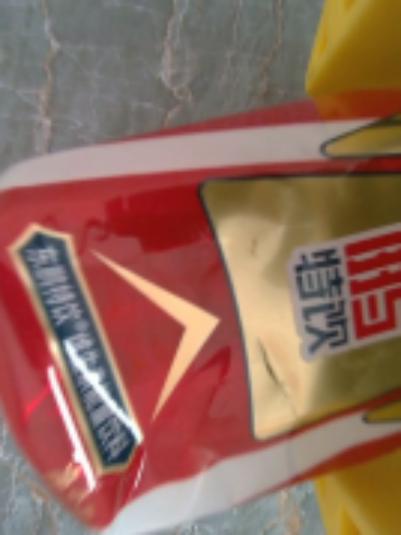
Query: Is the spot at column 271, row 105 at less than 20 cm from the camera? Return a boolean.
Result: True
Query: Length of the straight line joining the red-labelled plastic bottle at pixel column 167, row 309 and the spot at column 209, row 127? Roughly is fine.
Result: About 8 cm.
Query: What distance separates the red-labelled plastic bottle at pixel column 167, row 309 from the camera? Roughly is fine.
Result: About 5 cm.
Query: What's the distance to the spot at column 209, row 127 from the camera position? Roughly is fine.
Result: About 10 cm.
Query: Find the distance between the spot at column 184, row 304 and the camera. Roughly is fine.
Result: About 5 cm.
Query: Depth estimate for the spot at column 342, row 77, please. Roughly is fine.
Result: About 8 cm.
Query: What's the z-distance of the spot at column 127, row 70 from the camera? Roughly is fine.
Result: About 10 cm.
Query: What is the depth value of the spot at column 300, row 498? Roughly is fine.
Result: About 11 cm.
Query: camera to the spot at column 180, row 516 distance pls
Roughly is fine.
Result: About 5 cm.
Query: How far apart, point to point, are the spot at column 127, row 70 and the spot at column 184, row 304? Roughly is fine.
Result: About 9 cm.
